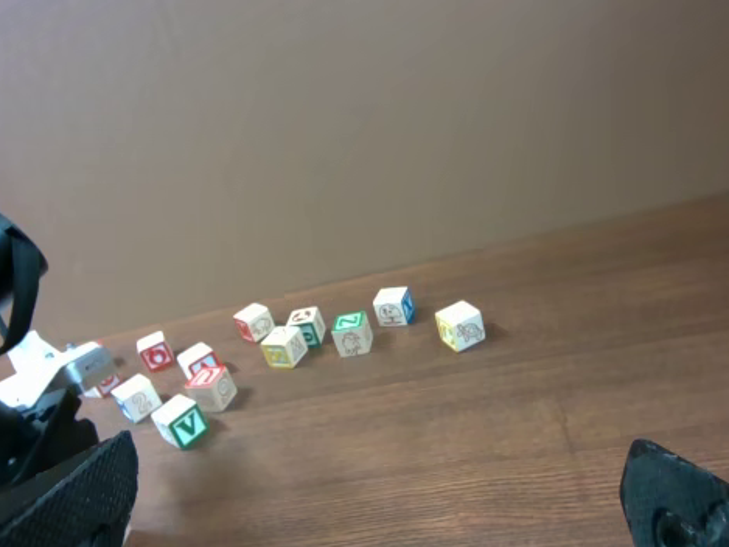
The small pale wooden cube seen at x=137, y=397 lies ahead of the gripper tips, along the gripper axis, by thirty-one centimetres.
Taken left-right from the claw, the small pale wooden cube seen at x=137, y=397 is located twenty-three centimetres left.
